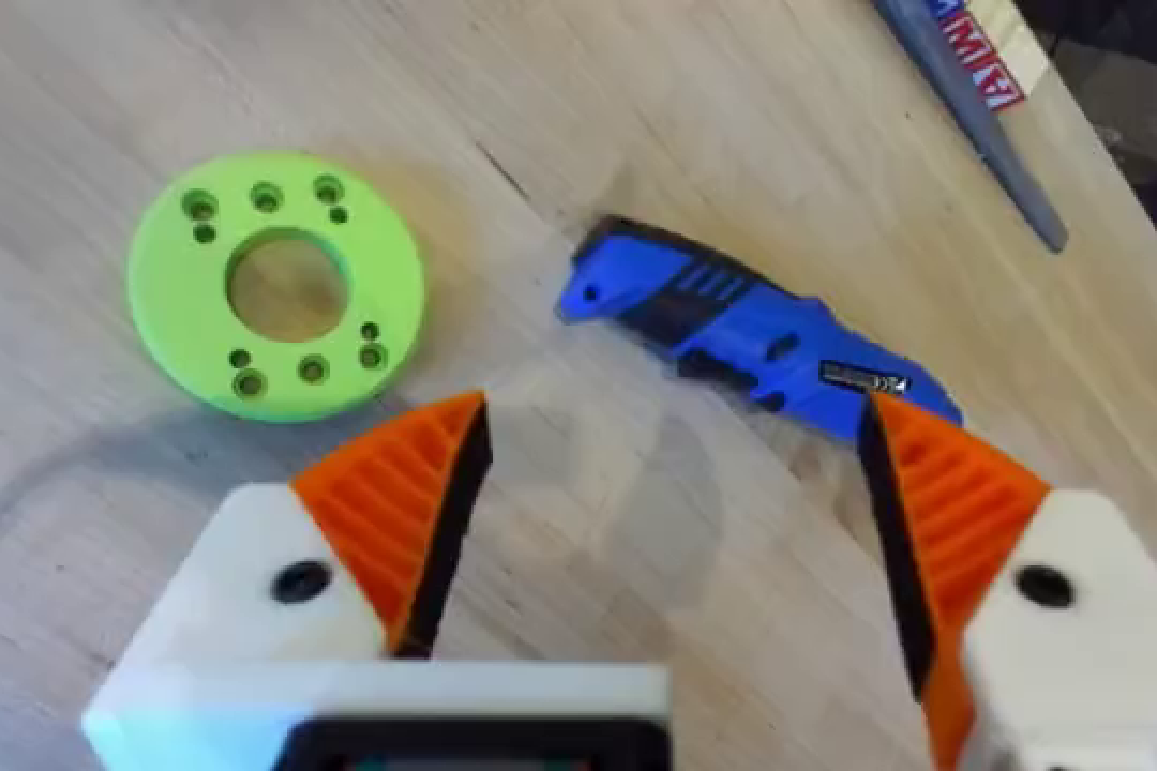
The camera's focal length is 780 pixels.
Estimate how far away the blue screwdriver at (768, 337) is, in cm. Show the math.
True span ≈ 4.7 cm
Edges: (741, 395), (790, 293)
Apparent span = sqrt((790 - 741)^2 + (395 - 293)^2) = 113 px
Depth = focal length * true span / apparent span = 780 * 4.7 / 113 = 32.4 cm
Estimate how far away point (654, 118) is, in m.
0.348
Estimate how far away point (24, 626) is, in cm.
23.5
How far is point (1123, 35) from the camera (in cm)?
195.0
